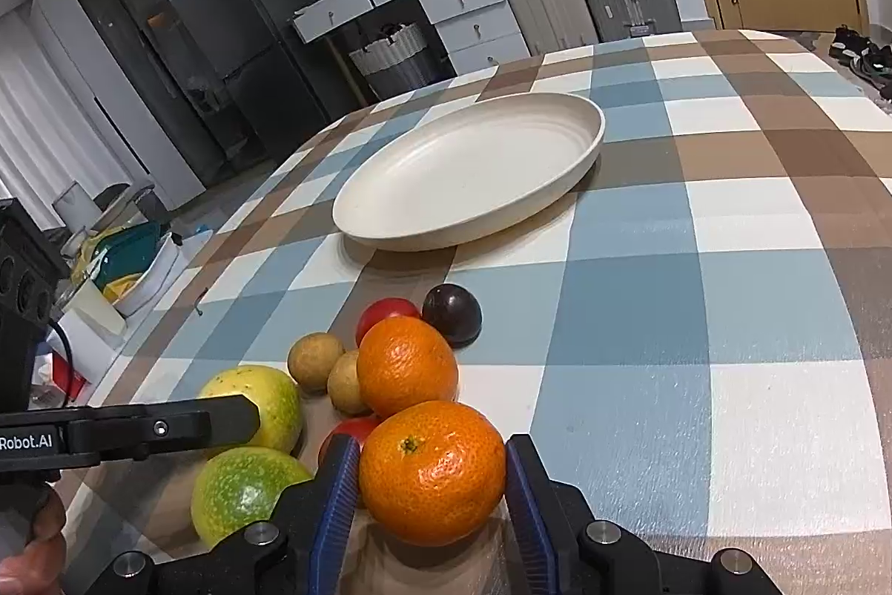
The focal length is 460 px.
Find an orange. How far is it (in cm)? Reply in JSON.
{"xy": [431, 464], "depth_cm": 10.8}
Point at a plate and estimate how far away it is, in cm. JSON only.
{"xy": [480, 169], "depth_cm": 31.1}
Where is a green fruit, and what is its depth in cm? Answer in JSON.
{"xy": [242, 484], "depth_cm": 13.7}
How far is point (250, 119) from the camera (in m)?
2.179
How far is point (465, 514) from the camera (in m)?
0.108
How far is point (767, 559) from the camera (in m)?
0.092
